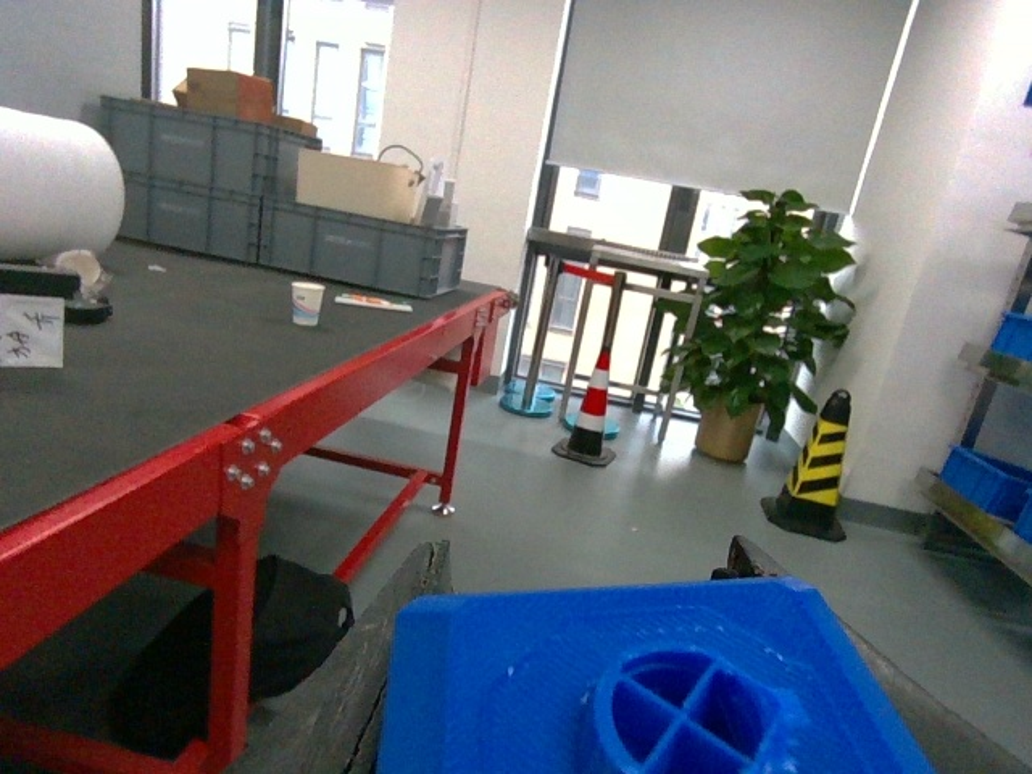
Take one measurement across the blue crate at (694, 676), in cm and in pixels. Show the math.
Real size ≈ 4.7 cm
Opposite edges: (389, 676), (871, 676)
Size in the image = 871 − 389 = 482 px
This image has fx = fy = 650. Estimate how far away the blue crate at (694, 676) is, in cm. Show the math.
Distance = focal length × real size / size in the image = 650 × 4.7 / 482 = 6.3 cm
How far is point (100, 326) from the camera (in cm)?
118.0
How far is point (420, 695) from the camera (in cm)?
6.2
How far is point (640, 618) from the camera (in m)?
0.067
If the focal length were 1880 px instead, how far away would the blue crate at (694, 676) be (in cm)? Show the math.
Distance = focal length × real size / size in the image = 1880 × 4.7 / 482 = 18.3 cm
